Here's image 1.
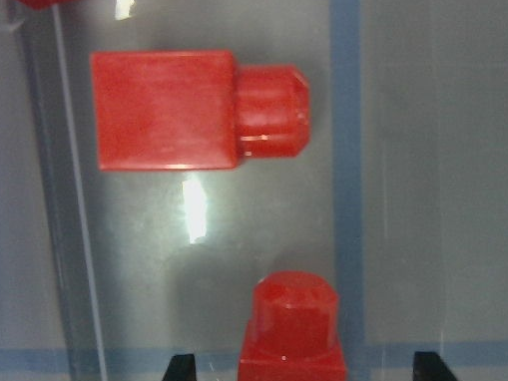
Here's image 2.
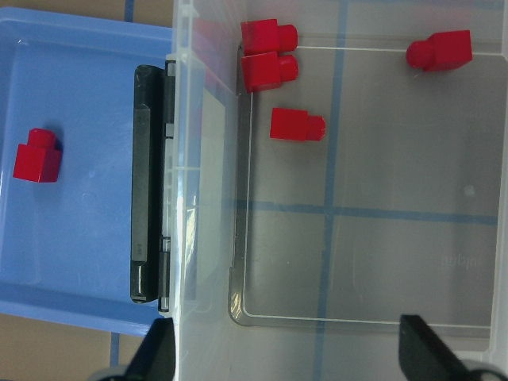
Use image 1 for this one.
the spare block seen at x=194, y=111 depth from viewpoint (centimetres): 12
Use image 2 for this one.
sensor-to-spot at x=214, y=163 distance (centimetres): 30
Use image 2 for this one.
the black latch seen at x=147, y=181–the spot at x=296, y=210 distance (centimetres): 19
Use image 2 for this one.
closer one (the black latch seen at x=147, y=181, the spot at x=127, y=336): black latch seen at x=147, y=181
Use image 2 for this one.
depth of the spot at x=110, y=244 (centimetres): 42
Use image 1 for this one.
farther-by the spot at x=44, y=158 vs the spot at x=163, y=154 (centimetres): 4
